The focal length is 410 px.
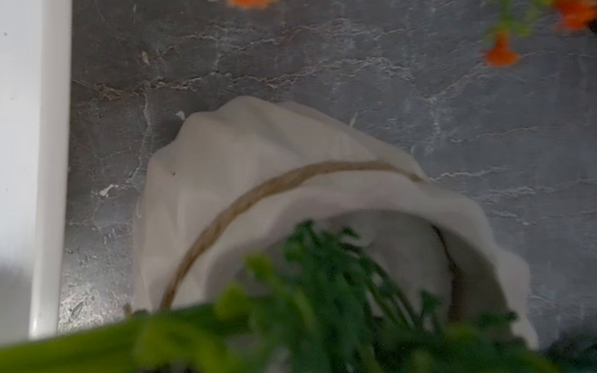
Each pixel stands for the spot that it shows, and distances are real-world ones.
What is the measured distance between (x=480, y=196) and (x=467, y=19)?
86 millimetres

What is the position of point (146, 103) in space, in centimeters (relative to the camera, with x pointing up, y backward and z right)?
(3.4, -17.3, -6.7)

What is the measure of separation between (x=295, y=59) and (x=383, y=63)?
0.05 meters

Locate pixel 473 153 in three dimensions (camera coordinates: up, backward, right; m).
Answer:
(0.019, -0.251, 0.086)

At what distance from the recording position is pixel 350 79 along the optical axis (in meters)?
0.21

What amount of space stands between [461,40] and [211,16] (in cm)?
13.0

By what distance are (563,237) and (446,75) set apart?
113 mm

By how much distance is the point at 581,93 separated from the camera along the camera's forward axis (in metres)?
0.27

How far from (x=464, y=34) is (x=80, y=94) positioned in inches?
7.58

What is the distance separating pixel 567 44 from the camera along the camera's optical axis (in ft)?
0.85

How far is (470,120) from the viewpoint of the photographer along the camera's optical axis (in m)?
0.24

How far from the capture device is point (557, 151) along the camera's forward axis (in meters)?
0.27

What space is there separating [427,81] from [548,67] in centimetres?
7.0

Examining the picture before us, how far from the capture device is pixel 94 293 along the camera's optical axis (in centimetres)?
18.3

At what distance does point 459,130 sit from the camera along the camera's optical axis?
24.4 cm

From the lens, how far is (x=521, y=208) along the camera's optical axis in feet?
0.89

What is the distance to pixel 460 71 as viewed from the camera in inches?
9.31

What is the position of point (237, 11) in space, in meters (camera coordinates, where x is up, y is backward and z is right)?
(0.075, -0.181, -0.027)
